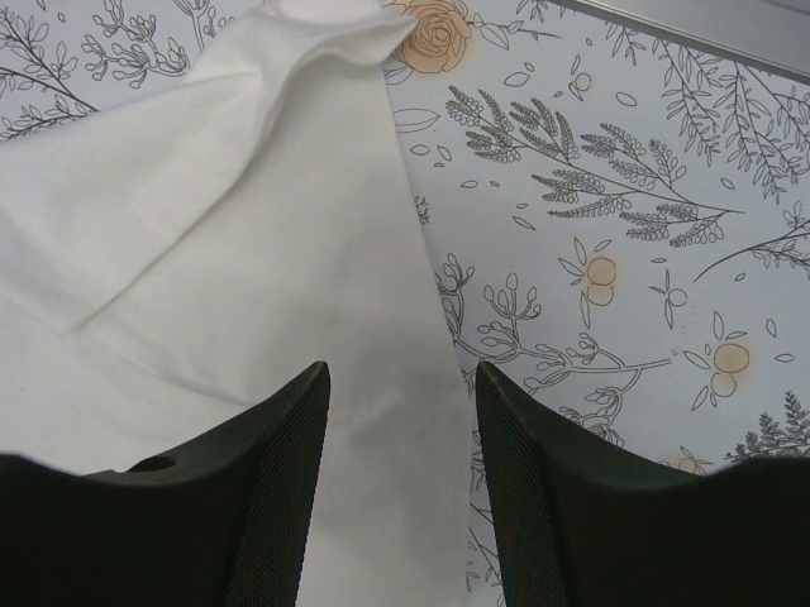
**The white cloth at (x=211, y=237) — how far ahead of the fingertips along the approach axis? Give it in cm. Answer in a sentence.**
The remaining forward travel before the fingers are even with the white cloth is 5.5 centimetres.

**Is the white cloth to your left, gripper-wise? Answer yes or no.**
Yes.

